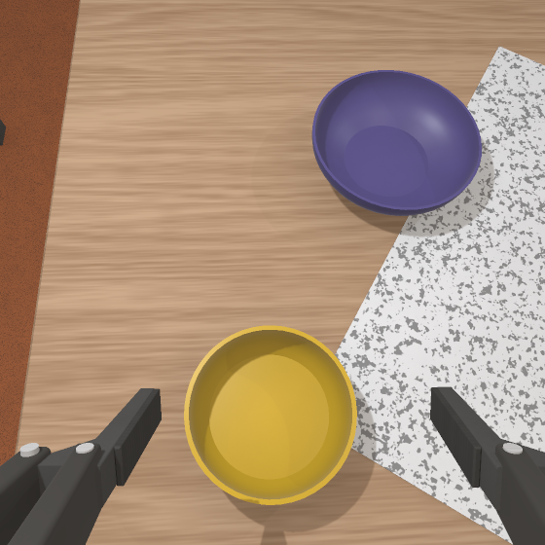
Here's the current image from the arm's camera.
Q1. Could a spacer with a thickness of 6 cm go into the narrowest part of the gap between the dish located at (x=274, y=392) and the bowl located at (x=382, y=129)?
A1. yes

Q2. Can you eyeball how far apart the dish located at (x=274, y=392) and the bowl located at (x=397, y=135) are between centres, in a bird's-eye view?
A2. 21 cm

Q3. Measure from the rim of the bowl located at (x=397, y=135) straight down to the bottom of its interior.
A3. 3 cm

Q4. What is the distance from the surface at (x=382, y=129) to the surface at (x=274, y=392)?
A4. 22 cm

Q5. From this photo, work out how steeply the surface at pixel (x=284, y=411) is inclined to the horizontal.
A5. 0 deg

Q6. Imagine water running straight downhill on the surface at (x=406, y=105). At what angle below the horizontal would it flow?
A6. 37 deg

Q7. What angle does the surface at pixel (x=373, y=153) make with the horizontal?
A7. 0 deg

